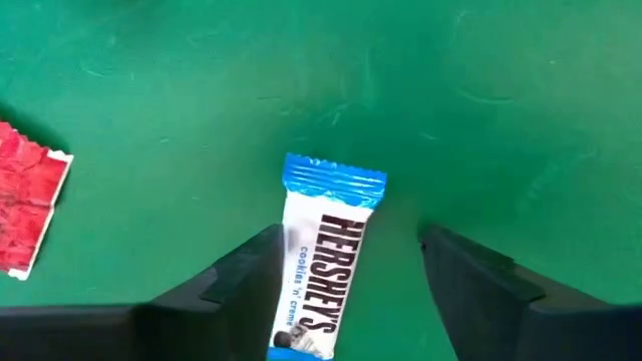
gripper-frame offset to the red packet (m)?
To bring the fingertips to the red packet, the gripper must move 0.127 m to the left, 0.015 m up and 0.027 m forward.

